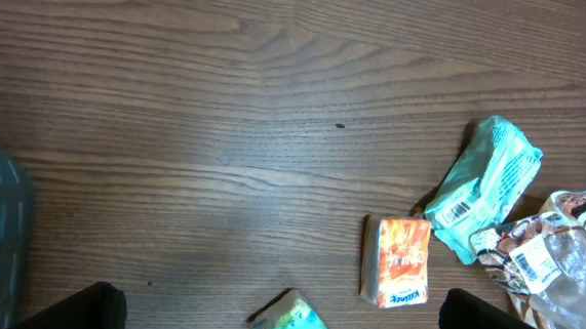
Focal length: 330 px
relative to the teal packet at (495, 169), is the orange packet at (394, 261) down or up in the photo -> down
Relative to the teal packet at (495, 169), which way is the orange packet at (394, 261) in the photo: right or left? -> left
Is the teal packet at (495, 169) less wide than 1 in? -> no
Can you confirm whether the orange packet at (394, 261) is wider than 1 in? -> yes
